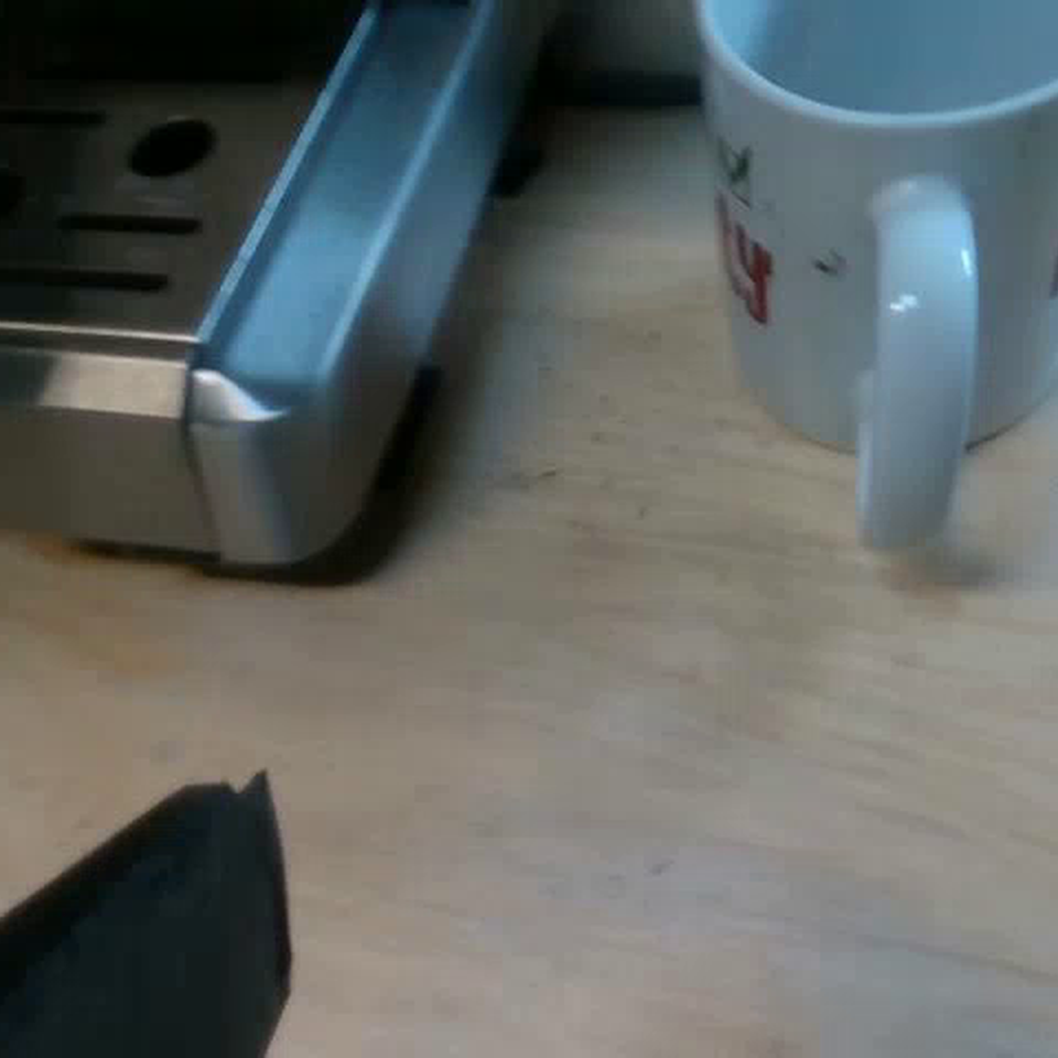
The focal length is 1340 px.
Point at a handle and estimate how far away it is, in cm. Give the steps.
Position in the image: (915, 402)
Edges: (908, 542), (930, 179)
Apparent size = sqrt((930 - 908)^2 + (542 - 179)^2) = 364 px
Real size: about 6.6 cm
Distance = focal length * real size / apparent size = 1340 * 6.6 / 364 = 24.3 cm
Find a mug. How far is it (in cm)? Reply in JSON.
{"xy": [915, 153], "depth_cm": 22.6}
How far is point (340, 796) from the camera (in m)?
0.269
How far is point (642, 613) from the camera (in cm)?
28.6
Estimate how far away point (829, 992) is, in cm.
23.9
